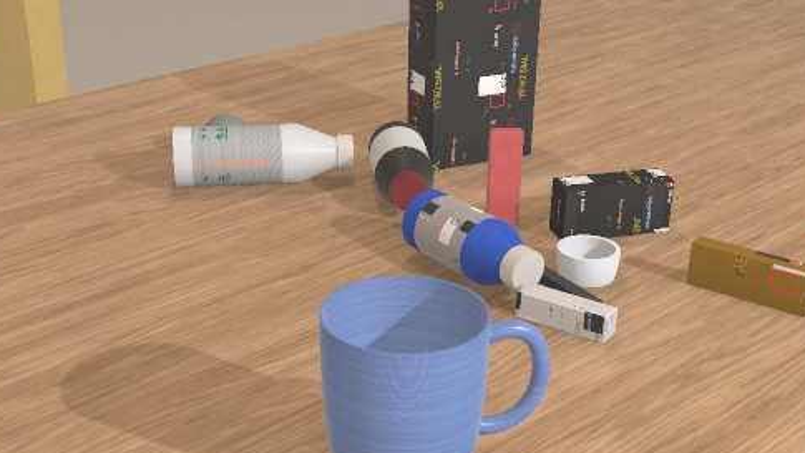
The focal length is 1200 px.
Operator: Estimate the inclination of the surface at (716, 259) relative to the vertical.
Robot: about 0°
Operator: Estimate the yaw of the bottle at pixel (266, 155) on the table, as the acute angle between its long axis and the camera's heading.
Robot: about 82°
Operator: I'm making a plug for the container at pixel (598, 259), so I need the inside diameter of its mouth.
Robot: about 39mm
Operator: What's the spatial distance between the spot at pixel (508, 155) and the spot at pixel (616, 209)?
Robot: about 94mm
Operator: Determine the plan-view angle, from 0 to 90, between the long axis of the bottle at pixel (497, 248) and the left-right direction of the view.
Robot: about 53°
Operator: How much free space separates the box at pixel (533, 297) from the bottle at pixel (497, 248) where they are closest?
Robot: about 6mm
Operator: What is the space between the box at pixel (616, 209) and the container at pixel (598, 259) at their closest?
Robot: about 34mm
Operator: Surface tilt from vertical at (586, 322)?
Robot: about 1°
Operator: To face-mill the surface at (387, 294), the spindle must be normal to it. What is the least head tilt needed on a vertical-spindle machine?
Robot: about 90°
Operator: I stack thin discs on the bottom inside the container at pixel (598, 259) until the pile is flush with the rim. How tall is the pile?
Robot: about 17mm
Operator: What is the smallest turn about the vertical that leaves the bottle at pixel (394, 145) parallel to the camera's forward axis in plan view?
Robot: about 6°
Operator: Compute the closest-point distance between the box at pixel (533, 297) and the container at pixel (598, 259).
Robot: about 48mm
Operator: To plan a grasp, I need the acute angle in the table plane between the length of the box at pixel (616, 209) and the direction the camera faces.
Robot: about 73°
